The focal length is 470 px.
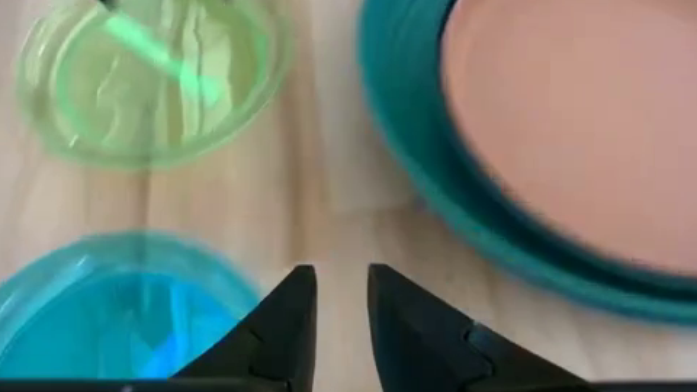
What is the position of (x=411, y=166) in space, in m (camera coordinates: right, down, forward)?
(0.026, -0.013, 0.202)

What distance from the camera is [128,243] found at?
0.227 m

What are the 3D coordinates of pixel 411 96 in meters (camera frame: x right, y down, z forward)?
(0.030, -0.048, 0.229)

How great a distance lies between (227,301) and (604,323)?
0.560 feet

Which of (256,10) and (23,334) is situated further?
(256,10)

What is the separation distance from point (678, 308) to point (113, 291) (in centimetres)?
23.8

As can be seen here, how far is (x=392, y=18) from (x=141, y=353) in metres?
0.205

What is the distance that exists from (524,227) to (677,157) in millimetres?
102

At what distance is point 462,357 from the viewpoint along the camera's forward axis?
6.6 cm

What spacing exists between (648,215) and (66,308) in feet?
0.899

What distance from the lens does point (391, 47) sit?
0.788 ft

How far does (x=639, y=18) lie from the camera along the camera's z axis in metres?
0.265

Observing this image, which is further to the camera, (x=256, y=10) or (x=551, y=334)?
(x=256, y=10)

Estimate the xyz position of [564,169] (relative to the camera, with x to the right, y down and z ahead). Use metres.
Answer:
(0.102, -0.013, 0.233)

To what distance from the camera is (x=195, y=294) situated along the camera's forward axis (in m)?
0.217

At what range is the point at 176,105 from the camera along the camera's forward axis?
266 mm

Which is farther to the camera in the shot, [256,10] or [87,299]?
[256,10]

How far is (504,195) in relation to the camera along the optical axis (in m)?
0.191

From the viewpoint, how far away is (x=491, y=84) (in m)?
0.236

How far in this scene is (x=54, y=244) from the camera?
22.6 centimetres

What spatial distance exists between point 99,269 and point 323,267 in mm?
110
